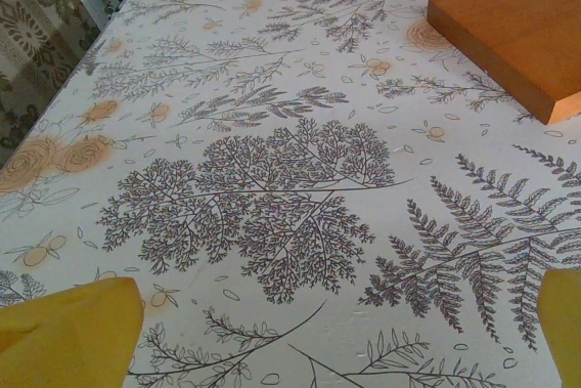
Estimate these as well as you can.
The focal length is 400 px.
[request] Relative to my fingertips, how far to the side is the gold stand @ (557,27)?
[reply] 13.2 centimeters to the right
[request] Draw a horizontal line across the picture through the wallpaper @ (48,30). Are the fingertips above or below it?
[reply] below
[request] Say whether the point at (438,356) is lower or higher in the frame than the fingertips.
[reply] lower
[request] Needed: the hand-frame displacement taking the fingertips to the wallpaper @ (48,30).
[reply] 27.2 centimeters to the left, 0.9 centimeters up, 31.6 centimeters forward
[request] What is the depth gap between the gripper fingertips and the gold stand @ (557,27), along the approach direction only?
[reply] 17.2 centimeters
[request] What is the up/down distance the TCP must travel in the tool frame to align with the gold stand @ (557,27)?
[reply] 3.4 centimeters up
